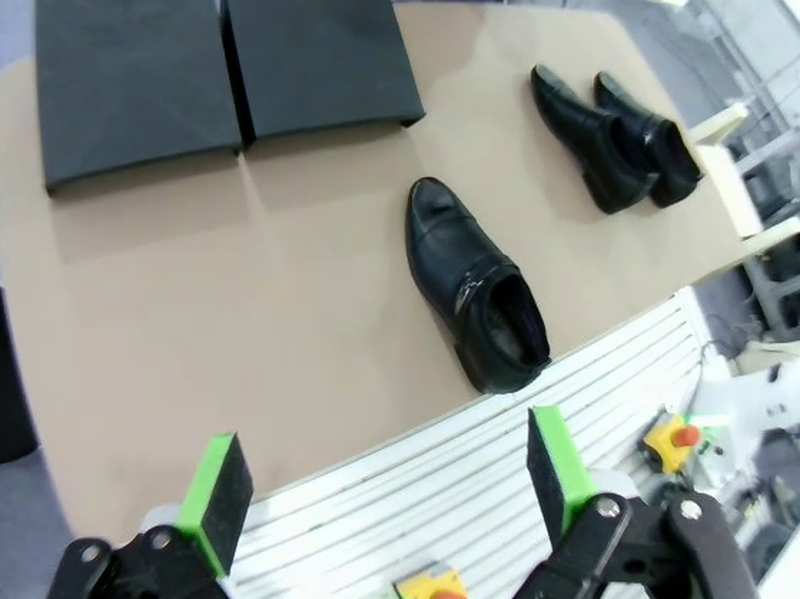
Q1. Taking error as where the robot ended minus where it should be, in image x increasing rightward: if it should be at the worktop at [205, 322] but ended at the shoe at [470, 286], is the error positive or negative?
Options: negative | positive
A1. positive

Q2. Which side of the shoe at [470, 286], right or left in the camera view, faces away from the worktop at [205, 322]?
Options: left | right
A2. right

